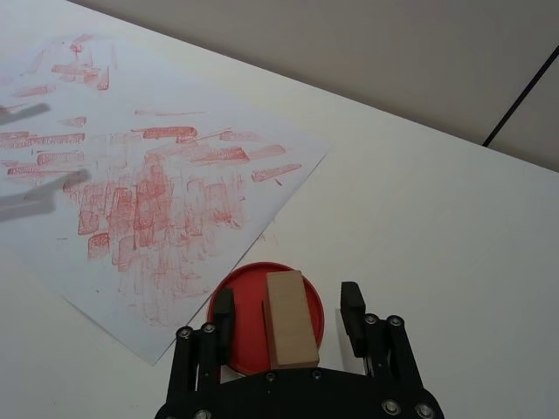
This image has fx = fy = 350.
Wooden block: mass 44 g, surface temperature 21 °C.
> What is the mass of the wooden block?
The wooden block has a mass of 44 g.
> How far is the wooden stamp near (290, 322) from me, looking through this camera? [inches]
I'd estimate 6.1 inches.
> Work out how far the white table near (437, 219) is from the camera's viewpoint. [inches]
10.3 inches, roughly.
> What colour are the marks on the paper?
Red
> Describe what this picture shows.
A black gripper with open jaws is over a wooden block resting on a round red pad or dish, next to a sheet of white paper covered in red marks on a white table.
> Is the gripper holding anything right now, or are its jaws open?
Nothing, the jaws are open
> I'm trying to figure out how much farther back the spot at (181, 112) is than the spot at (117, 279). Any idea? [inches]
Roughly 3.8 inches farther from the camera.
